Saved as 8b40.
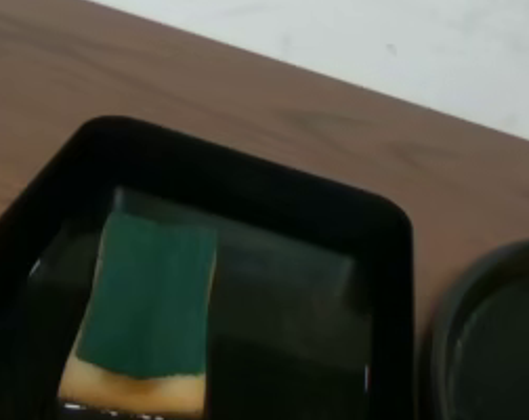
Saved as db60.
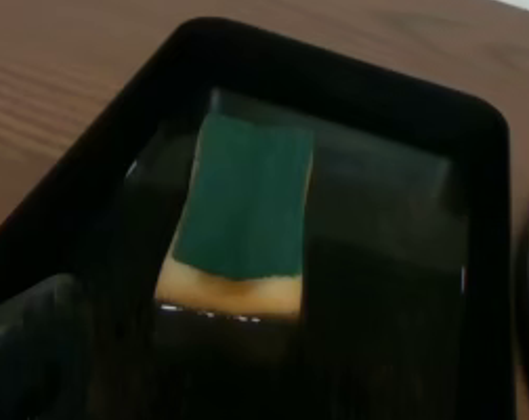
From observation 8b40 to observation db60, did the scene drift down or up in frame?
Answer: up
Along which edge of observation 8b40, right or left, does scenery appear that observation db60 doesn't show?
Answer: right
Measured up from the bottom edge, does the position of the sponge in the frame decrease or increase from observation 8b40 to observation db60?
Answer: increase
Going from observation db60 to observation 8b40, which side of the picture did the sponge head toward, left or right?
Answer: left
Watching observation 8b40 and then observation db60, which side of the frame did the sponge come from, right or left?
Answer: left
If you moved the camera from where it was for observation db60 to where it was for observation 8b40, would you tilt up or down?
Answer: up
